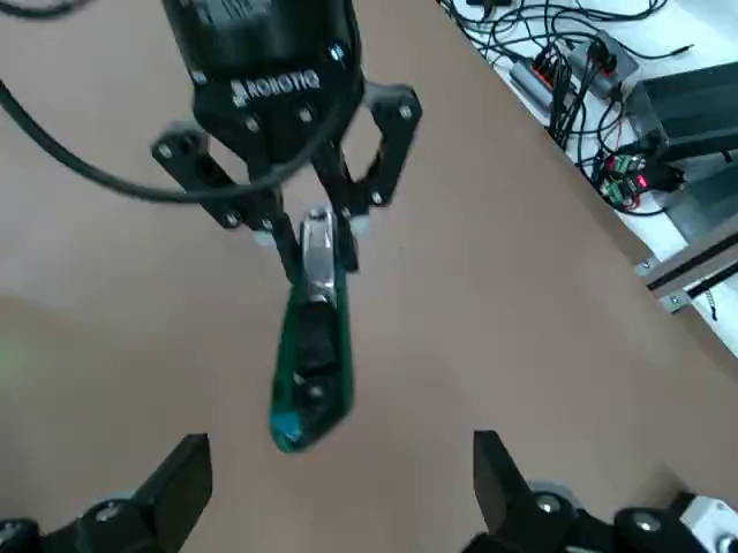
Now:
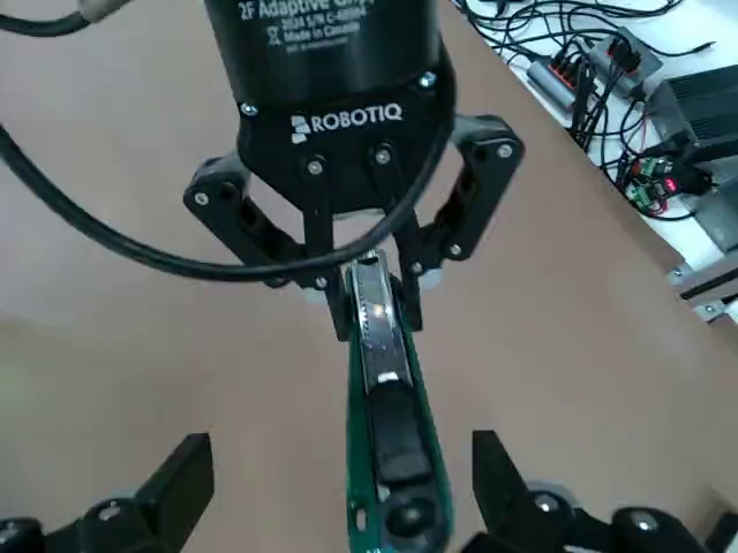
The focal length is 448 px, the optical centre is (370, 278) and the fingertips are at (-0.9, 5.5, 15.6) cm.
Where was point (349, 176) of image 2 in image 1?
[282, 133]
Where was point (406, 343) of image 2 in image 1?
[337, 279]
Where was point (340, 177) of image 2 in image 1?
[275, 134]
